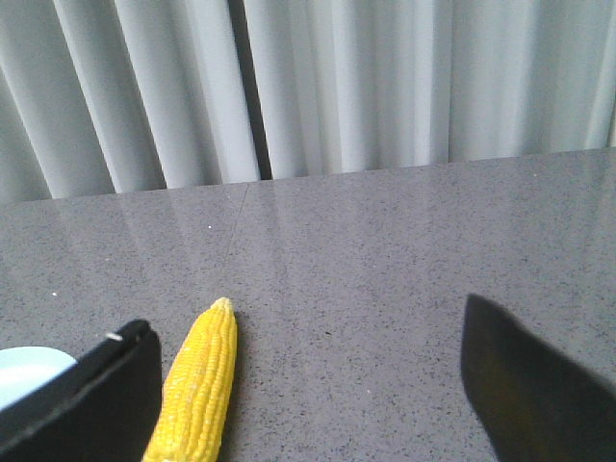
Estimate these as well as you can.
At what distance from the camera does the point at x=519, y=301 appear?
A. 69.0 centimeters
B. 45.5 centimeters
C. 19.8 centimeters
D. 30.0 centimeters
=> B
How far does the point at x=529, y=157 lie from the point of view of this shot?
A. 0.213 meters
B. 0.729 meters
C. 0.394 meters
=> B
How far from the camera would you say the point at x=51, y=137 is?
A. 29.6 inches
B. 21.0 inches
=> A
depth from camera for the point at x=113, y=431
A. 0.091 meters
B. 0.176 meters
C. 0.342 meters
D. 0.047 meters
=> A
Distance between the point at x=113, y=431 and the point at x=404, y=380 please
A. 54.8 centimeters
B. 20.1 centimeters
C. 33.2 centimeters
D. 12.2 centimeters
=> C
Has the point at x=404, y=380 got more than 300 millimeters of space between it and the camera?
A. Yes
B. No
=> A
